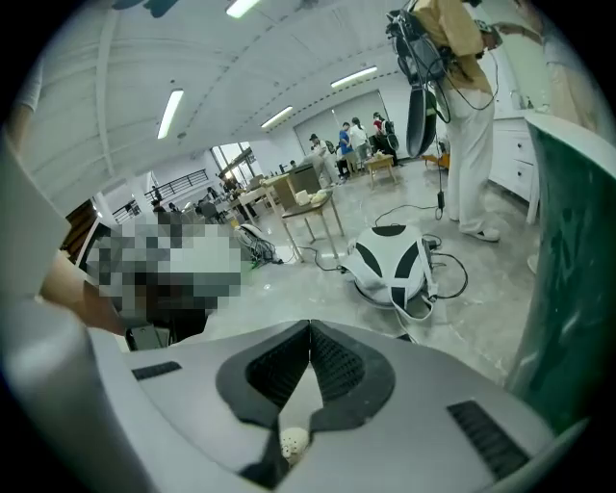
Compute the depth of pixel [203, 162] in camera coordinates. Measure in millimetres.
Close to 4171 millimetres.

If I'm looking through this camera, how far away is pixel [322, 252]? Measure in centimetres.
Looks like 121.9 centimetres.

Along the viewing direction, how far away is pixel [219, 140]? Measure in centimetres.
About 331.9 centimetres.

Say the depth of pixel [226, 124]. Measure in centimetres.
The camera is 293.0 centimetres from pixel [226, 124].

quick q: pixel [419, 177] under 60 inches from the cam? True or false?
False.

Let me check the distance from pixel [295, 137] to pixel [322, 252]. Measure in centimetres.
About 496.4 centimetres apart.

